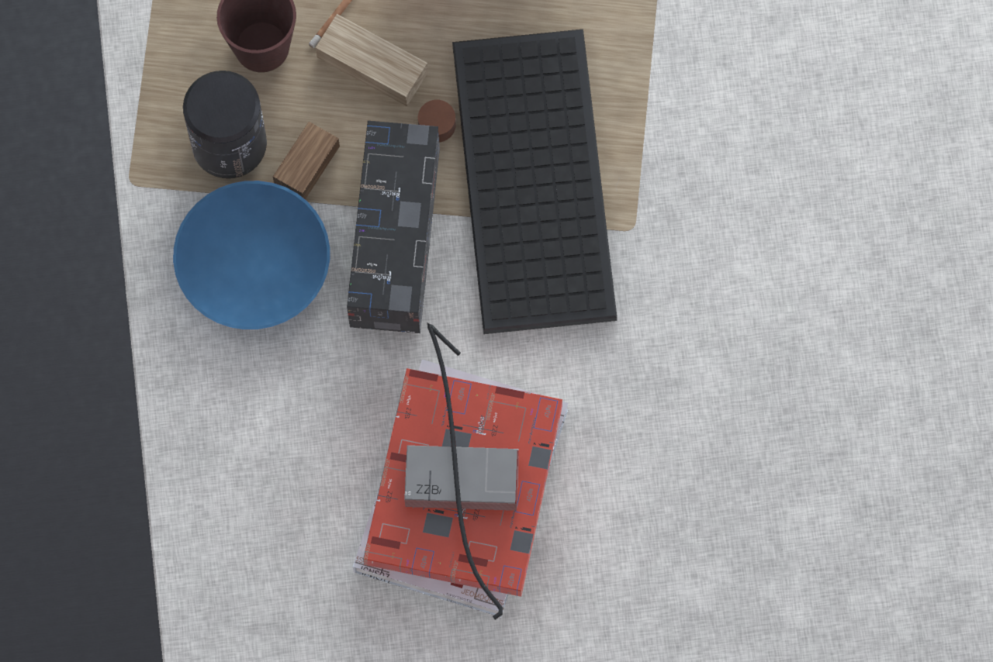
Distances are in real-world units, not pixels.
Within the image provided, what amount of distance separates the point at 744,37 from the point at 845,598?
577mm

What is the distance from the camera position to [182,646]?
3.844 meters

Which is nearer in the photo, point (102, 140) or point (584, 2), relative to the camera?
point (584, 2)

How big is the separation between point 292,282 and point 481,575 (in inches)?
14.06

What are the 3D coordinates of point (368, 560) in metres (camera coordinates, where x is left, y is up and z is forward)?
(0.120, -0.215, 3.820)

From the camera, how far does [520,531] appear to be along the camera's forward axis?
150.63 inches

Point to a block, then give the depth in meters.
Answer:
[306, 160], 3.962 meters

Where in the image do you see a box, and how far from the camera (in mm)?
(438,529), 3828 mm

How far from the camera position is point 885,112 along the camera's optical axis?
3.997 m

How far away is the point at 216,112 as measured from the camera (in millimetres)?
3886

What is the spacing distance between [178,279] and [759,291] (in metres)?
0.562

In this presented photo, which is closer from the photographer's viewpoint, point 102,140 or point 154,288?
point 154,288

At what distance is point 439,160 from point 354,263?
0.165m

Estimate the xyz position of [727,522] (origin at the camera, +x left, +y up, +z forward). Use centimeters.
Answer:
(-22.0, -18.2, 387.5)

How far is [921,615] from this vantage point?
3845 millimetres

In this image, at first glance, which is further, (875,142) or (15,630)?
(15,630)

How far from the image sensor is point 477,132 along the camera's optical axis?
13.045 ft

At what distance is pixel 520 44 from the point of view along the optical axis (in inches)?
157.74

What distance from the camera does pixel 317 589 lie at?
3.859 meters
